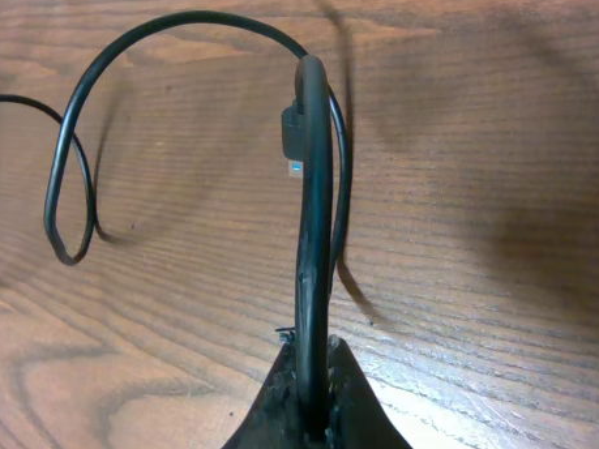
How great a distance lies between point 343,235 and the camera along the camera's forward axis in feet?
0.629

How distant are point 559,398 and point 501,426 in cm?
2.2

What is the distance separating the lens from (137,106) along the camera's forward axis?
27.4cm

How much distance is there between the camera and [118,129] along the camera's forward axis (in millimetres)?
280

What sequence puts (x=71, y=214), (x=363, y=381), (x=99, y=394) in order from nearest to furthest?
(x=363, y=381)
(x=99, y=394)
(x=71, y=214)

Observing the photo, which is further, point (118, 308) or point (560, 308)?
point (118, 308)

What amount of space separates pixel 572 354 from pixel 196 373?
170 mm

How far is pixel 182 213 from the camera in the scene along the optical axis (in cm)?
24.2

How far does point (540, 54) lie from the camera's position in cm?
16.2

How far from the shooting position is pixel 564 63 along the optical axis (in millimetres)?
158

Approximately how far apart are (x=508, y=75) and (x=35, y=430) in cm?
34.1

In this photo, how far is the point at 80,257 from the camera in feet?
0.911

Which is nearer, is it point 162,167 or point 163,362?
point 163,362

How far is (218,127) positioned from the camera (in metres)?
0.238

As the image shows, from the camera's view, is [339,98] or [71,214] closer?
[339,98]

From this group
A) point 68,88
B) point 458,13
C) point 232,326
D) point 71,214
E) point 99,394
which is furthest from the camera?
point 68,88

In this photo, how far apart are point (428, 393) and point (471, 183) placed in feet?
0.279

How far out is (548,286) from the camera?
0.151 meters

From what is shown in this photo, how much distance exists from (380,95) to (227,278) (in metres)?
0.117

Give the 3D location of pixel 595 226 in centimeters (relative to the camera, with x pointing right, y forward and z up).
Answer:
(10.4, 14.6, -0.1)

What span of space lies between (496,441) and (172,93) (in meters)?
0.244

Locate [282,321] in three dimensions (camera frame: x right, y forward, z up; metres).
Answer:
(-0.008, 0.201, -0.046)

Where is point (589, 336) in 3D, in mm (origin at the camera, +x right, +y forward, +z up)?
(100, 143, -38)
